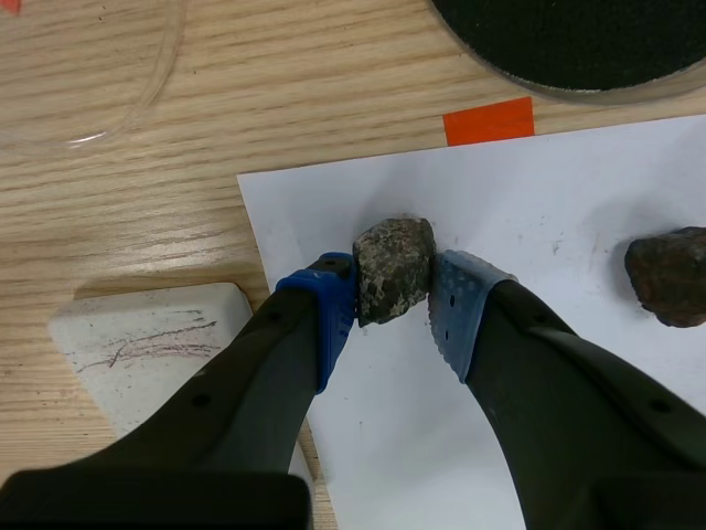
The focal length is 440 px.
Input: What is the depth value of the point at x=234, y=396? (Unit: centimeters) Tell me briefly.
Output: Measured from the camera, the point at x=234, y=396 is 7.6 cm away.
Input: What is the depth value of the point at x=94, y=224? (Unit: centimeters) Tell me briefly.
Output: Measured from the camera, the point at x=94, y=224 is 12.7 cm away.
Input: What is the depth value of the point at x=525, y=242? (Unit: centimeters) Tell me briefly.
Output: Measured from the camera, the point at x=525, y=242 is 11.5 cm away.
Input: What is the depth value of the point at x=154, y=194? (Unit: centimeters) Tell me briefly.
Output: Measured from the camera, the point at x=154, y=194 is 12.0 cm away.
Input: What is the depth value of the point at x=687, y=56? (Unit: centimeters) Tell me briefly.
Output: Measured from the camera, the point at x=687, y=56 is 8.9 cm away.
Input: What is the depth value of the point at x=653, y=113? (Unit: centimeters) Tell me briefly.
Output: Measured from the camera, the point at x=653, y=113 is 9.7 cm away.
